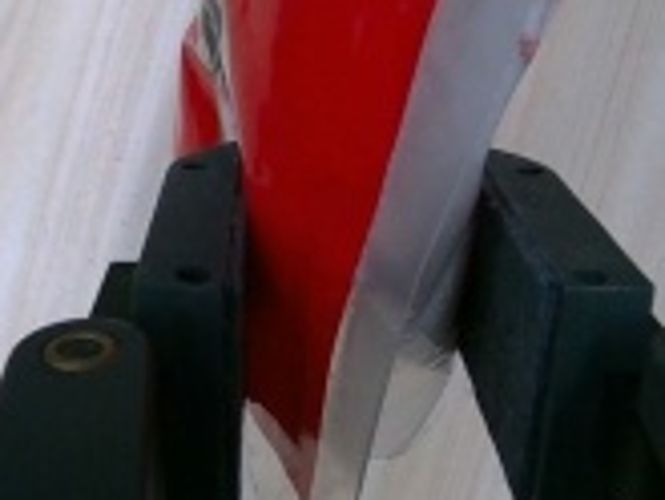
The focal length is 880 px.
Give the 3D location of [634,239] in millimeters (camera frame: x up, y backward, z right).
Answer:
(3, -236, 80)

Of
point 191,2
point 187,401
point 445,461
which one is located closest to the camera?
point 187,401

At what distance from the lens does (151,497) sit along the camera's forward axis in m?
0.06

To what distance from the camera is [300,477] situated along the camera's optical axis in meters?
0.10

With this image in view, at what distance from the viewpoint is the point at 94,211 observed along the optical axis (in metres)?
0.25

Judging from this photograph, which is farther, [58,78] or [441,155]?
[58,78]

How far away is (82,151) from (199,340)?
190mm

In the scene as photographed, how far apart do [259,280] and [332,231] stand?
0.01 meters

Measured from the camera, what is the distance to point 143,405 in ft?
0.23

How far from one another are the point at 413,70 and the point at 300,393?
0.04 metres

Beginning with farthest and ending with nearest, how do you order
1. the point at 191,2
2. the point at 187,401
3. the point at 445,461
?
the point at 191,2 > the point at 445,461 > the point at 187,401

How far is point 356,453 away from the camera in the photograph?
102mm

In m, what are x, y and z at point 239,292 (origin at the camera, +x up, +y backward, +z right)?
(-0.004, -0.085, -0.009)

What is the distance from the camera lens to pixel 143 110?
25.5 cm

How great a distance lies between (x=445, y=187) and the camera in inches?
3.55

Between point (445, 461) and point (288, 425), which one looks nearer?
point (288, 425)

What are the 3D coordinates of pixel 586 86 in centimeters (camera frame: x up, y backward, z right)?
(4.5, -24.2, 7.0)

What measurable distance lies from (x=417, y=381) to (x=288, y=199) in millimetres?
32

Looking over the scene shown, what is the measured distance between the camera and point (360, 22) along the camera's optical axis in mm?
80

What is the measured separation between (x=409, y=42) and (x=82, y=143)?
0.20 m

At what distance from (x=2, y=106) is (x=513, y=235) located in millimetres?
212

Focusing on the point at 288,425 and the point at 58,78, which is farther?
the point at 58,78

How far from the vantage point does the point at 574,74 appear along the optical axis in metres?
0.24
